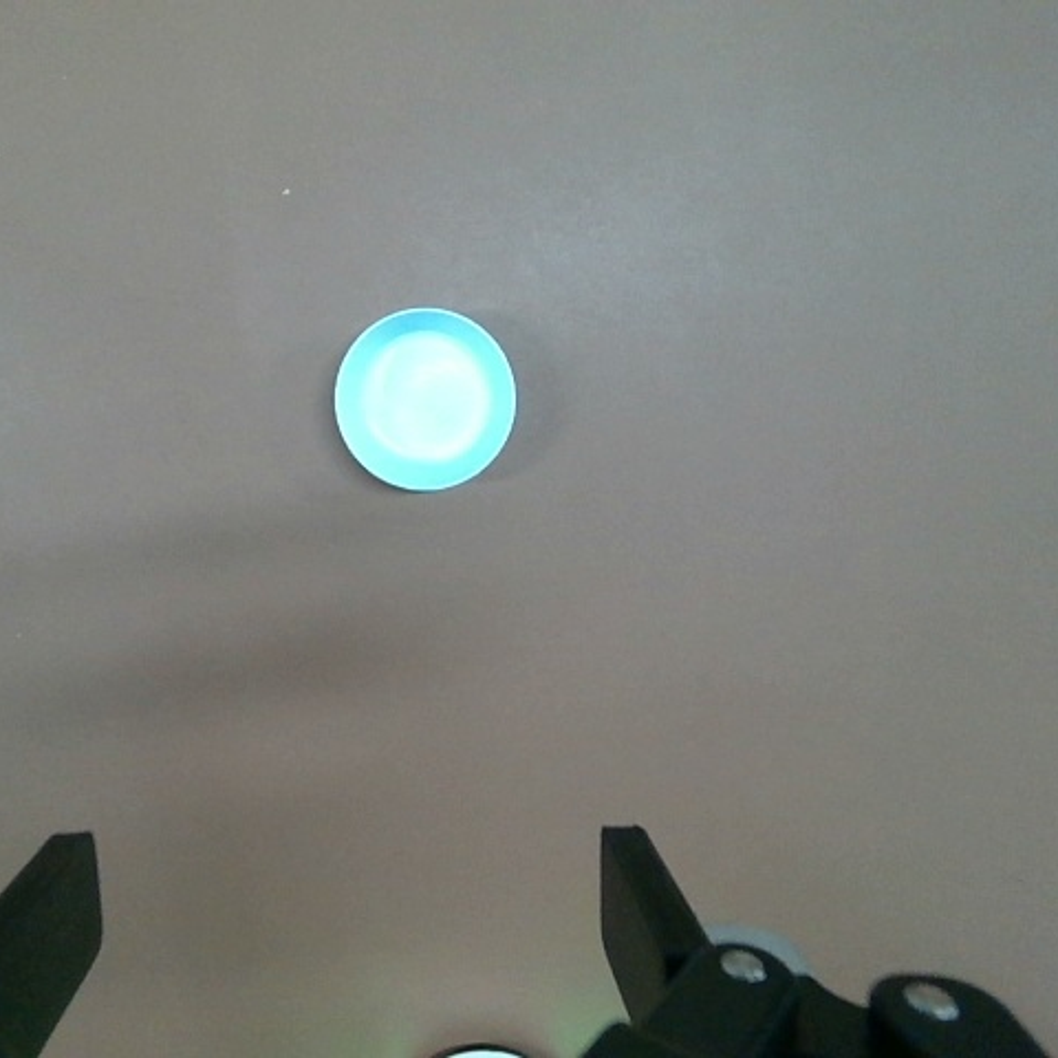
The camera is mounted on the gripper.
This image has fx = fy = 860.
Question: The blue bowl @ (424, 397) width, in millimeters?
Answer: 123 millimeters

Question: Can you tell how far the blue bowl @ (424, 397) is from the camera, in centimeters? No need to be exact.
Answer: 61 centimeters

